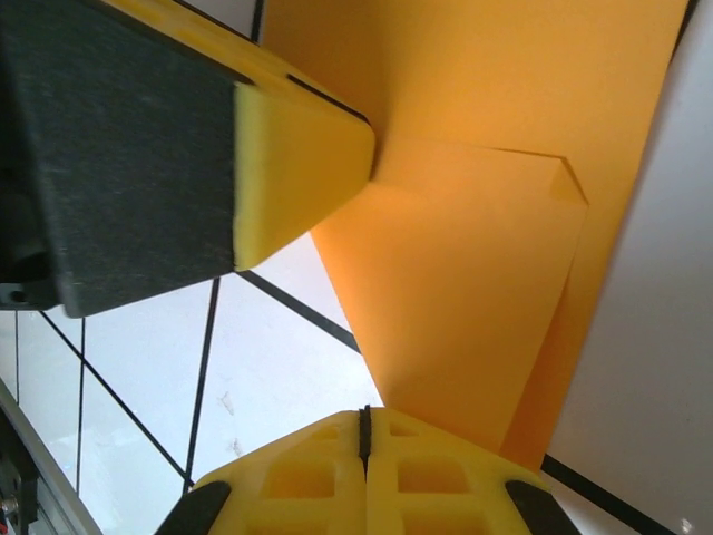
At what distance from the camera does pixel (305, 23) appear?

around 11.2 cm

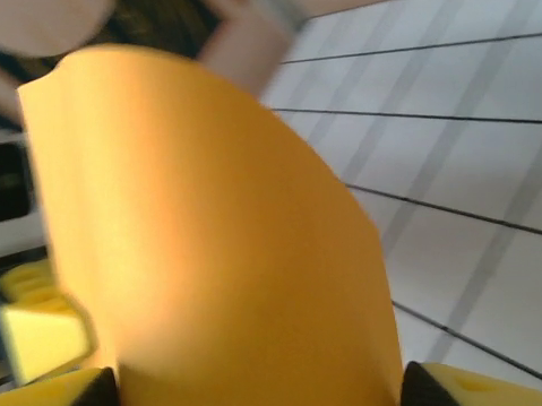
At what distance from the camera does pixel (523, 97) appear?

around 42.5 cm

